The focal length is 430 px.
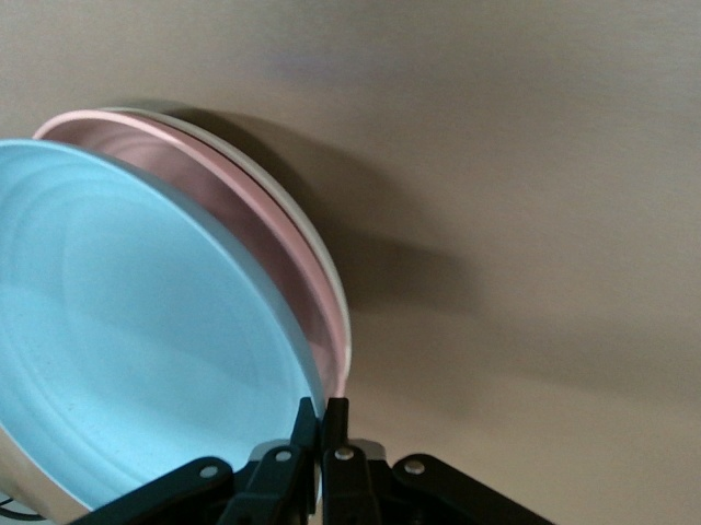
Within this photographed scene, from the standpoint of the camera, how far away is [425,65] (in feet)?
0.50

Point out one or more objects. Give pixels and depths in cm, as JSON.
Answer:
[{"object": "blue plate", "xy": [131, 327], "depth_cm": 19.9}, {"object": "pink plate", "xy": [286, 235], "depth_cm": 15.9}]

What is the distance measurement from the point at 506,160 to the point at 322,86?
0.257 feet

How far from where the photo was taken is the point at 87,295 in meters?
0.20

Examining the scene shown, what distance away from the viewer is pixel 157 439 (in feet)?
0.70

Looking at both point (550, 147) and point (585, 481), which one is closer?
point (550, 147)

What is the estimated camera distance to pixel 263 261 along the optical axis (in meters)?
0.18

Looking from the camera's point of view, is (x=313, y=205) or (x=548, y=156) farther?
(x=313, y=205)

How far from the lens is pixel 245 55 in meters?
0.18

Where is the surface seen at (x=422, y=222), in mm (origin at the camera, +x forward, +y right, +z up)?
(184, 30, 18)

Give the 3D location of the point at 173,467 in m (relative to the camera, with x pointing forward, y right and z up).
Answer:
(0.212, -0.091, -0.103)

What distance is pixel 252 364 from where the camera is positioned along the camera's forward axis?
0.599ft

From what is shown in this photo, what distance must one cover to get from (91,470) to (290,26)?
0.23 metres

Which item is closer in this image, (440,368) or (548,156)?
(548,156)

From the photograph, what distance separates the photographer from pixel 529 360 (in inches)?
7.82

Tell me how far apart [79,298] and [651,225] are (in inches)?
9.56

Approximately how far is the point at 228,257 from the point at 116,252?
0.07 m

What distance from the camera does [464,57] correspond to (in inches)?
5.80
